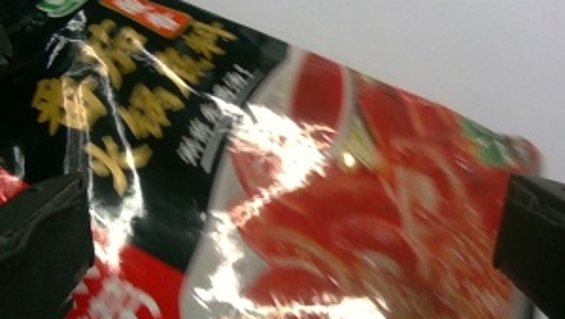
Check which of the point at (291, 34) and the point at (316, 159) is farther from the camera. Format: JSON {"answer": "point at (291, 34)"}
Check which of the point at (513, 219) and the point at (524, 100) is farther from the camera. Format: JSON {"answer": "point at (524, 100)"}
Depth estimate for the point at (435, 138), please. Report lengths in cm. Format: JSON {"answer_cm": 15.1}
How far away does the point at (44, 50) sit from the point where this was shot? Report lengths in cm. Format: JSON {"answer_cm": 14.5}
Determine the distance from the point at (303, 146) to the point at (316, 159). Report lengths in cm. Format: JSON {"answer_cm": 0.6}
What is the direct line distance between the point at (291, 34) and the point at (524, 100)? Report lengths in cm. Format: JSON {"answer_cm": 12.1}
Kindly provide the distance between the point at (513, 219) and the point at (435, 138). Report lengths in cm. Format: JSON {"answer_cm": 6.8}
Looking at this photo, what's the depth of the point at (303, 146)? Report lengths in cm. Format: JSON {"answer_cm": 14.1}
